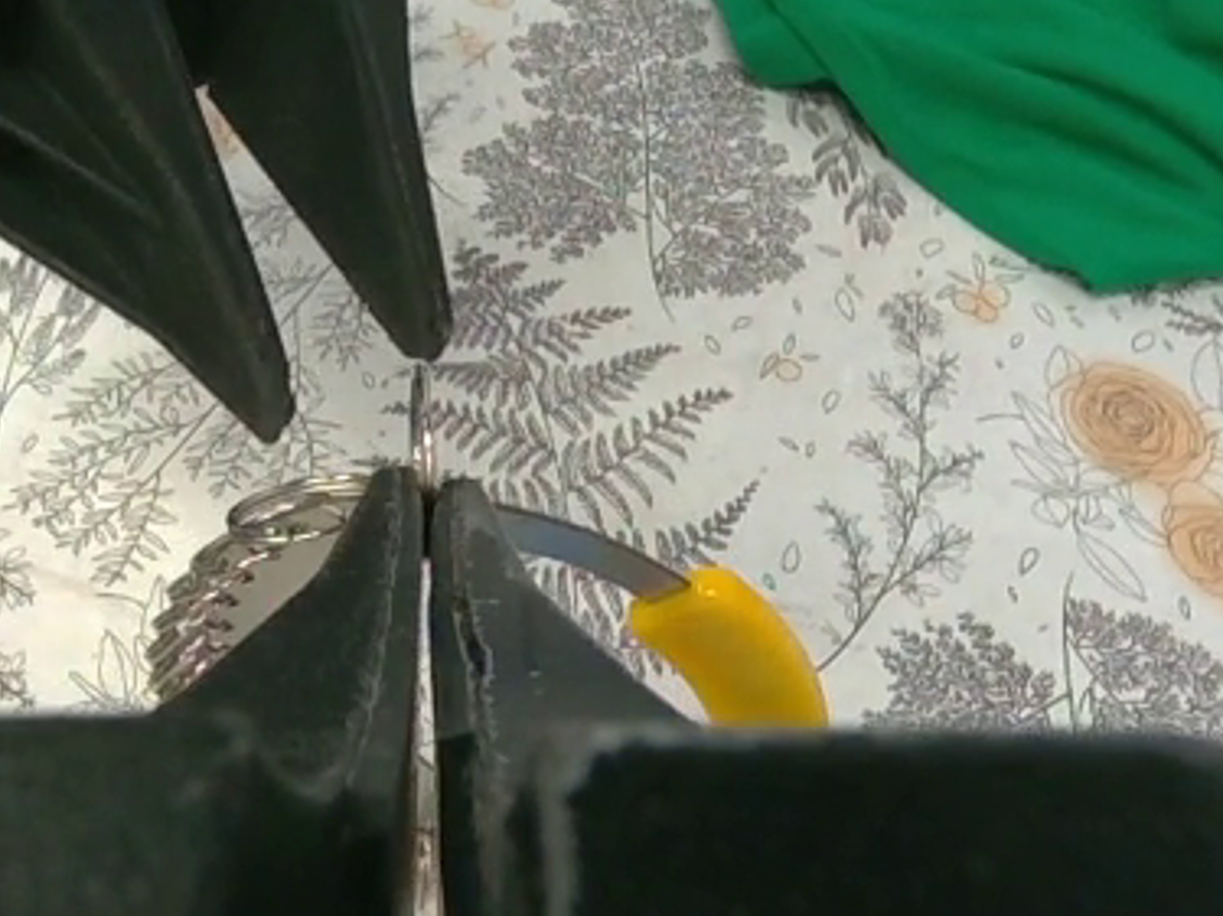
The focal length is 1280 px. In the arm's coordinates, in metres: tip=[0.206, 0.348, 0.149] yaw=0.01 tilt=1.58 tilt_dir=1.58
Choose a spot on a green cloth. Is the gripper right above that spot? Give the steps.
Green cloth: at (1165, 57)
Going straight down, the gripper lands at: (407, 894)
Gap right in the picture ≈ 0.221 m
Gap up in the picture ≈ 0.229 m
Picture right, in the arm's axes = (cos(yaw), sin(yaw)) = (cos(0.01), sin(0.01)) = (1.000, 0.010)
Picture up, in the arm's axes = (-sin(yaw), cos(yaw)) = (-0.010, 1.000)
Move = gap right × picture right + gap up × picture up = 0.221 × (1.000, 0.010) + 0.229 × (-0.010, 1.000) = (0.219, 0.231) m
Goal = tip + move = (0.206, 0.348) + (0.219, 0.231) = (0.425, 0.579) m
Distance to move = √(0.219² + 0.231²) = 0.318 m
Lined up (within 0.02 m)? 0.318 ≥ 0.02, so no
